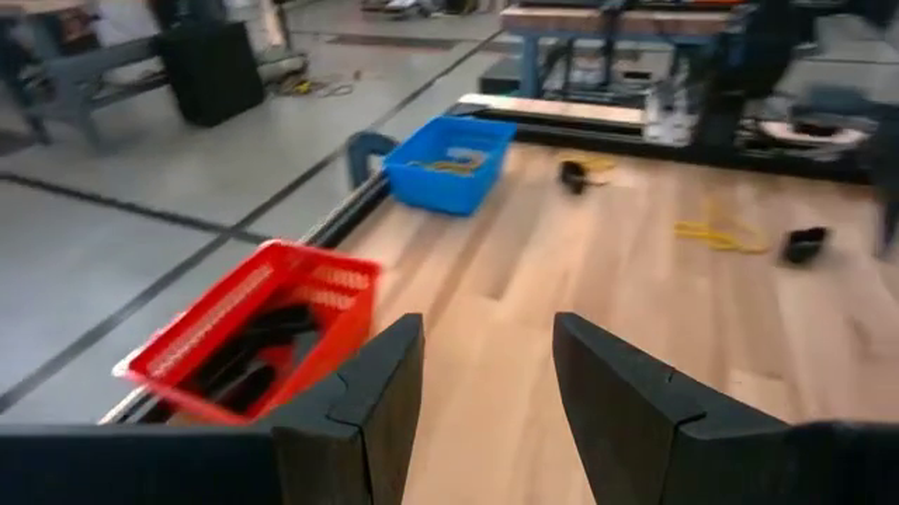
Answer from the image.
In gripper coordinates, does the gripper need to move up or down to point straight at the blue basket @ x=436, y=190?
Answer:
down
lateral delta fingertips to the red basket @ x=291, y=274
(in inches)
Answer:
left 5.9 inches
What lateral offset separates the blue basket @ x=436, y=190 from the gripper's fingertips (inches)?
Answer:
left 1.2 inches
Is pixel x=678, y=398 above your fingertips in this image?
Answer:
no
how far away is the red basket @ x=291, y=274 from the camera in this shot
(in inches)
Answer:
approx. 15.3 inches
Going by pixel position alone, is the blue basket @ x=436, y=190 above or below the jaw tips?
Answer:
above
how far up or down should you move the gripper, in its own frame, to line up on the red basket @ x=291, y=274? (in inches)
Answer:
down 3.6 inches
